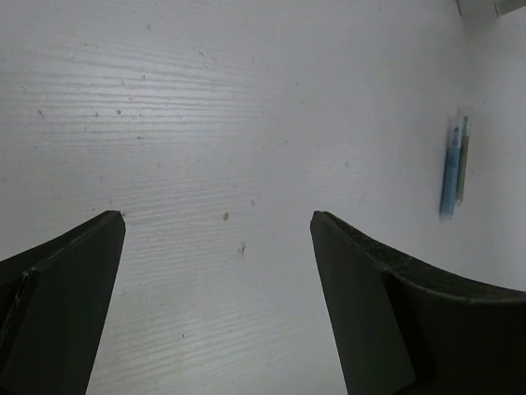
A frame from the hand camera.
(1) How much lateral travel brings the tool tip in line with the blue pen? (in cm) Say it as you would aloud.
Solution: Right by twenty-six centimetres.
(2) How far in front of the tool tip does the blue pen sit along the gripper's pointing direction, ignoring sideways offset? (in cm) Say it as you would aloud.
Solution: Twenty centimetres.
